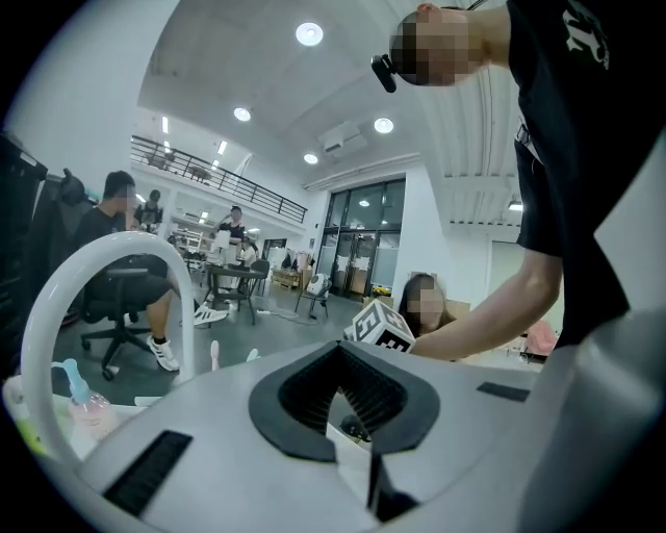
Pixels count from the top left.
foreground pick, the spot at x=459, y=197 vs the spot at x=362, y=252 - The spot at x=459, y=197.
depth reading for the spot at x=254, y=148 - 4.86 meters.
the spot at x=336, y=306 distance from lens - 3.94 meters.
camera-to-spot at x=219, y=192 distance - 4.19 meters.
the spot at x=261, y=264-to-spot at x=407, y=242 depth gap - 0.80 meters.
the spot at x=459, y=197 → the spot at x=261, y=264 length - 4.26 meters.
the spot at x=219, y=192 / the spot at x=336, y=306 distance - 5.17 meters.
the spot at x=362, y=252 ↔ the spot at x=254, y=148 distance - 5.78 meters.
